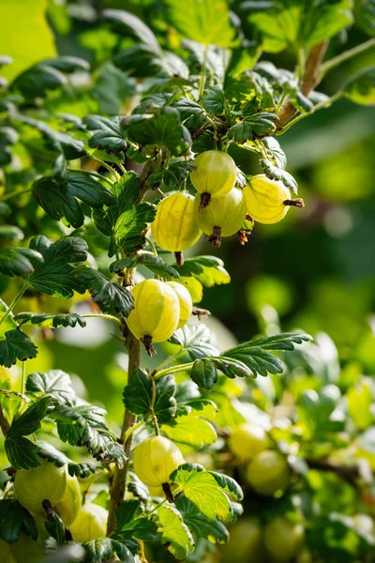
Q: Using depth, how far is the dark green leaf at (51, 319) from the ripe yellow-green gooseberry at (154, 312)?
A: The distance is about 39 mm.
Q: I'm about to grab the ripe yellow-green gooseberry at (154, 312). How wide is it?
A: Around 16 mm, I'd say.
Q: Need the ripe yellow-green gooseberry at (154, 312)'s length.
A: 26 mm end to end.
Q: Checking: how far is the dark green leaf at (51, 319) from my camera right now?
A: Around 379 mm.
